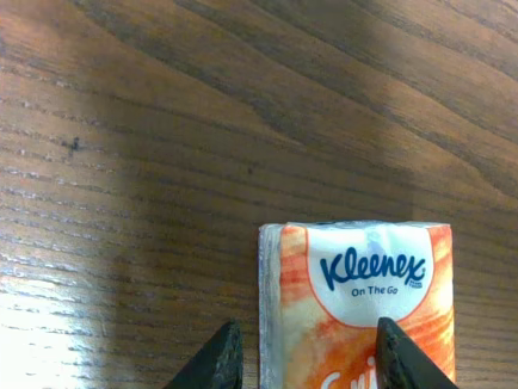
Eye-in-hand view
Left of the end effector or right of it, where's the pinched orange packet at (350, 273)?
right
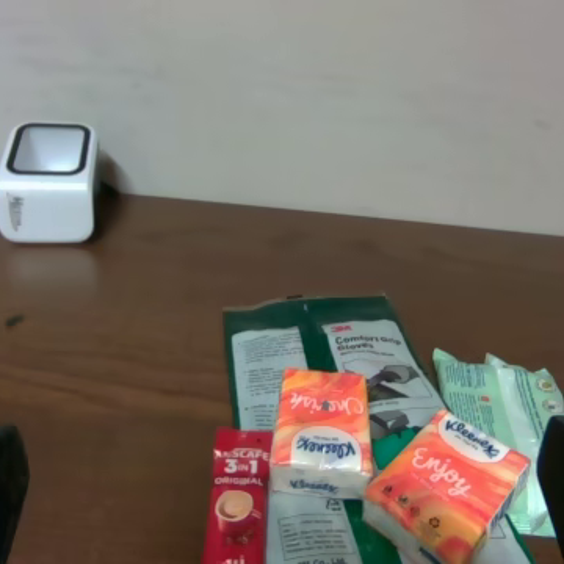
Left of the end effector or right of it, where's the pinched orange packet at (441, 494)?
right
